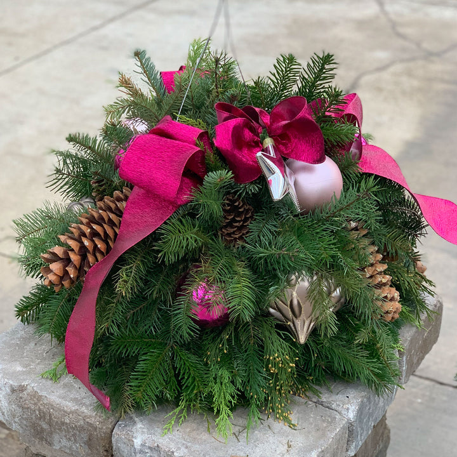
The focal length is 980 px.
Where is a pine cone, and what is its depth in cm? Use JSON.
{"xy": [85, 242], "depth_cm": 126.9}
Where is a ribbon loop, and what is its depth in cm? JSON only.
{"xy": [277, 127], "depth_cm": 129.0}
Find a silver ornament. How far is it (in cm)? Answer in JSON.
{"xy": [301, 307], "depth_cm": 126.5}
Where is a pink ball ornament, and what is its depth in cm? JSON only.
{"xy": [315, 182], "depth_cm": 127.2}
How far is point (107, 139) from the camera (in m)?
1.377
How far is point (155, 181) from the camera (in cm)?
124.7
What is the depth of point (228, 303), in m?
1.259
